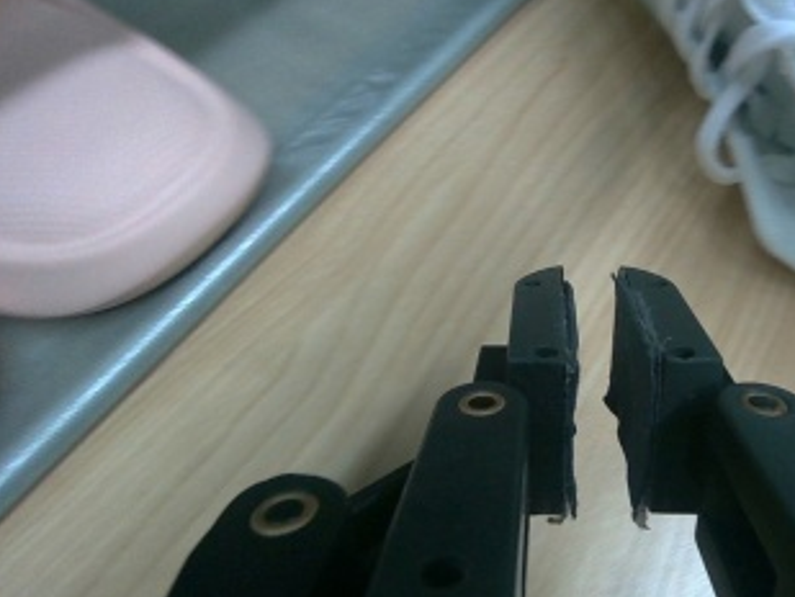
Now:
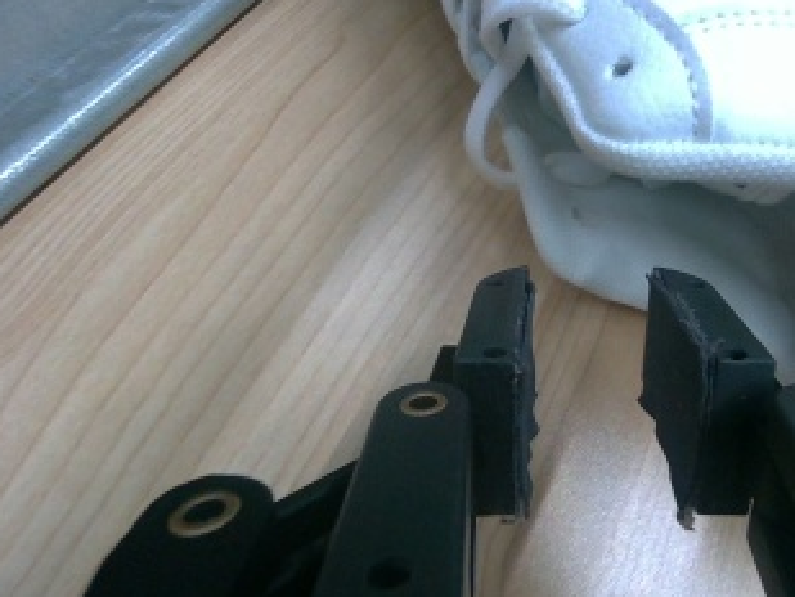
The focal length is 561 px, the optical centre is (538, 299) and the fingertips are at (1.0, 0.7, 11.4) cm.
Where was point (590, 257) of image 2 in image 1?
out of view
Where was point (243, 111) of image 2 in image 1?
[495, 112]
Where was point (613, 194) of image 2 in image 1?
out of view
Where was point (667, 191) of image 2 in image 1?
out of view
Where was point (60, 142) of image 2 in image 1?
[362, 141]
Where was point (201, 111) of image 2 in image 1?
[465, 111]
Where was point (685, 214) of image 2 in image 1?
out of view
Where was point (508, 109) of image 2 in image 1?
[736, 119]
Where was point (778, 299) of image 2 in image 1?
out of view
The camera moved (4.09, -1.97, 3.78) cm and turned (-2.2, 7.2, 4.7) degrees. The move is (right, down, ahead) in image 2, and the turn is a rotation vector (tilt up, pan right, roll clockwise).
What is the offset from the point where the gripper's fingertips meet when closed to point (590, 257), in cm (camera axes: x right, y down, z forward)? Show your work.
Match in image 1: out of view, so can't triangulate
Depth by eye: about 13.5 cm
Right of the camera = (x - centre x) * depth / focal length = (590 - 538) * 13.5 / 561 = 1.3 cm
Down from the camera = (y - centre y) * depth / focal length = (257 - 299) * 13.5 / 561 = -1.0 cm
From the fingertips = (right, down, depth) - fingertips = (1.3, -1.0, 13.5) - (1.0, 0.7, 11.4) = (0.3, -1.7, 2.1) cm
Would closing now pinch that exact spot? no
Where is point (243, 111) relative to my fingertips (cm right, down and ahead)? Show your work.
Match in image 1: (495, 112)
Lens distortion: small
Corrected for the turn = (495, 112) rotated by (2.2, -7.2, -4.7) degrees = (405, 91)
Parallax in x = 405 - 243 = 162 px
Pixels from centre = 405 - 538 = -133 px
Depth = (focal length * move right - pixels from centre * move ahead) / parallax = (561 * 4.09 - (-133) * 3.78) / 162 = (2294.49 - (-502.74)) / 162 = 2797.23 / 162 = 17.3 cm
Right of the camera = (x - centre x) * depth / focal length = (243 - 538) * 17.3 / 561 = -9.1 cm
Down from the camera = (y - centre y) * depth / focal length = (111 - 299) * 17.3 / 561 = -5.8 cm
From the fingertips = (right, down, depth) - fingertips = (-9.1, -5.8, 17.3) - (1.0, 0.7, 11.4) = (-10.1, -6.5, 5.9) cm
Would closing now pinch that exact spot? no
